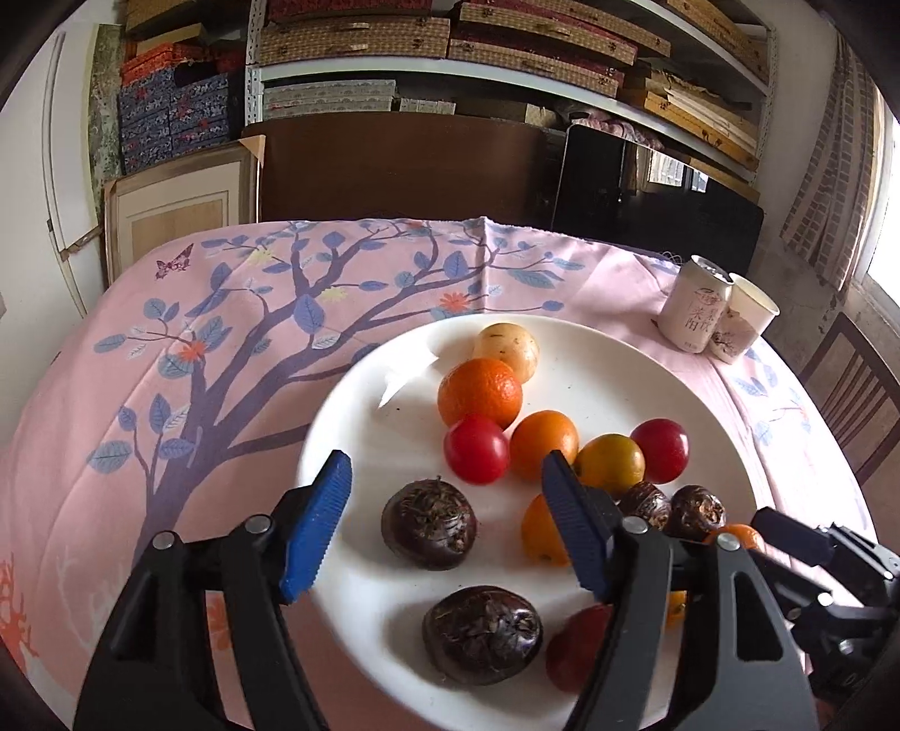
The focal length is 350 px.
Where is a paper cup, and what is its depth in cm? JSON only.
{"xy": [736, 331], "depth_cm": 26.9}
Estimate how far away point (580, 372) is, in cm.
23.7
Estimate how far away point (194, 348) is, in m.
0.225
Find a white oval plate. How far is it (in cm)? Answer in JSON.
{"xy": [373, 598], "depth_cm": 11.5}
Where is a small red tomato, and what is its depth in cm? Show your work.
Position in the image: (476, 447)
Endpoints: (457, 423), (498, 478)
Span in pixels = sqrt((498 - 457)**2 + (478 - 423)**2) = 69 px
Actual span ~ 3.3 cm
Distance = focal length * actual span / span in pixels = 350 * 3.3 / 69 = 16.7 cm
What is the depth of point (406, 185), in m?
0.882
